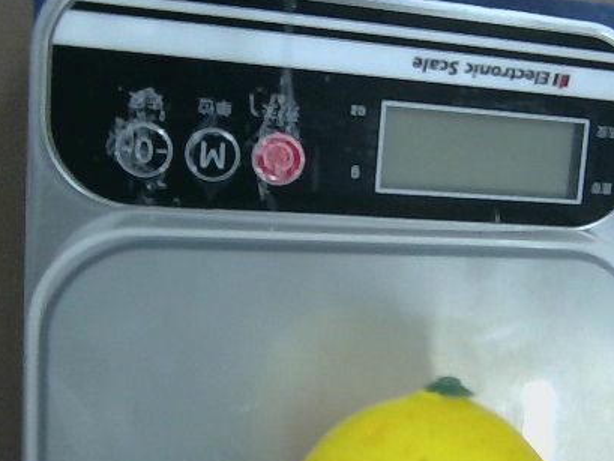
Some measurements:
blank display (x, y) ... (485,152)
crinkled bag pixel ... not in this picture
